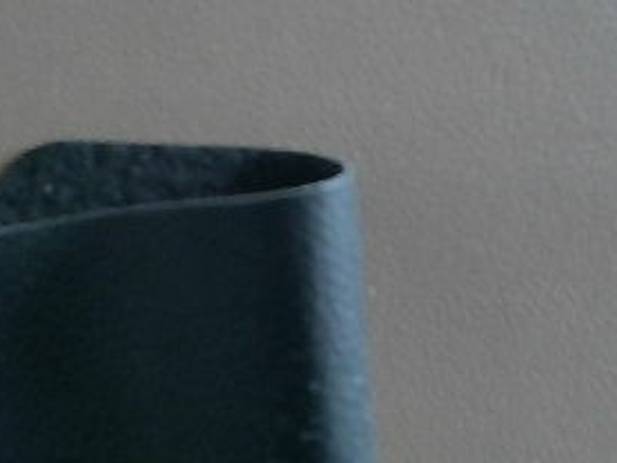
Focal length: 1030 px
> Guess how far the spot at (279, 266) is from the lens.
The spot at (279, 266) sits about 0.139 m away.
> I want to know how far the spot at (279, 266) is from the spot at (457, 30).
They're about 0.039 m apart.
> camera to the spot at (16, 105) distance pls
0.138 m or so.
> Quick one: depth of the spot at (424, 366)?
Approximately 0.147 m.
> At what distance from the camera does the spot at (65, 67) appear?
Estimated at 0.137 m.
